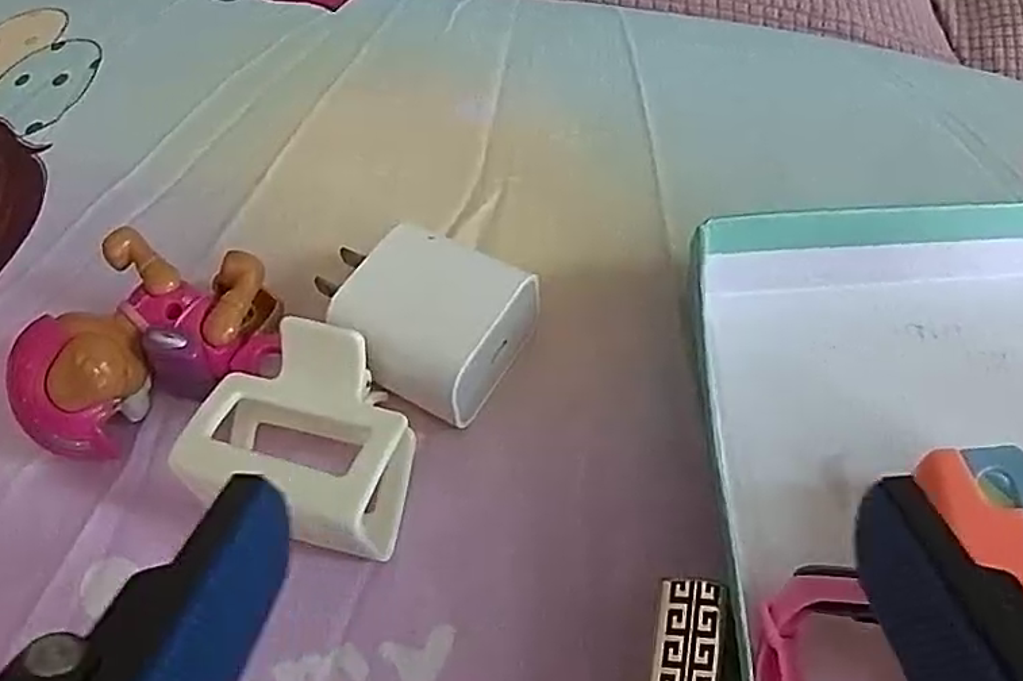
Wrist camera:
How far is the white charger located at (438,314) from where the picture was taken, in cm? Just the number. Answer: 20.5
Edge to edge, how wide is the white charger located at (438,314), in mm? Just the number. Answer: 48
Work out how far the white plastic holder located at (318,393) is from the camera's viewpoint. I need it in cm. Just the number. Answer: 19.3
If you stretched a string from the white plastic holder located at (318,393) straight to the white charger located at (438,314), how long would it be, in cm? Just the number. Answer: 3.6
